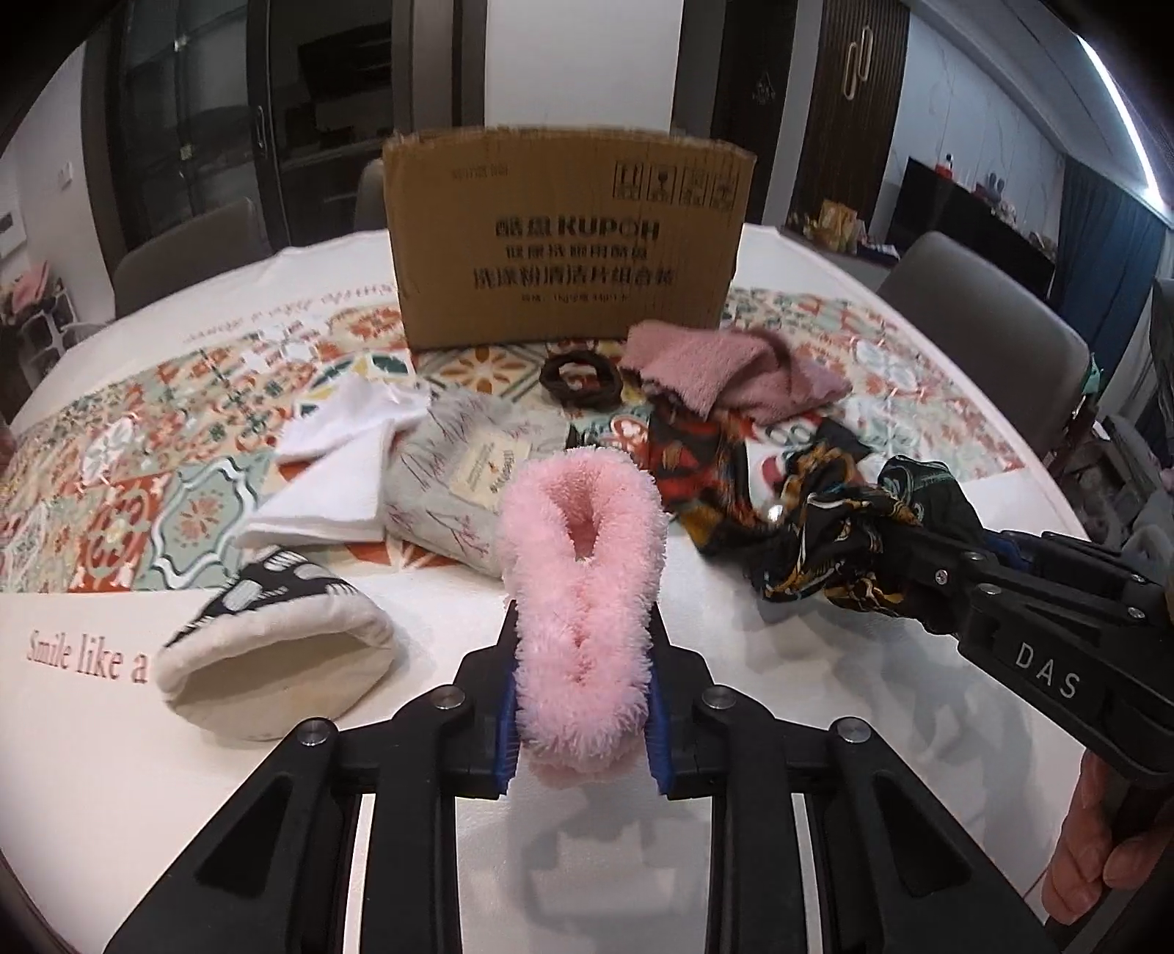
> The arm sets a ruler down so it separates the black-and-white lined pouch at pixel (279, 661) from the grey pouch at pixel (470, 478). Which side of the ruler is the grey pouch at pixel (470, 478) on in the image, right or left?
Right
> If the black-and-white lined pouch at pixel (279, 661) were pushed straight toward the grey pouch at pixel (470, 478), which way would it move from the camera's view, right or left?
Right
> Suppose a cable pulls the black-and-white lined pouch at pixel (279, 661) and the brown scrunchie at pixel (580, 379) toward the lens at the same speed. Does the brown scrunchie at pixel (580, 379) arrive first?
No
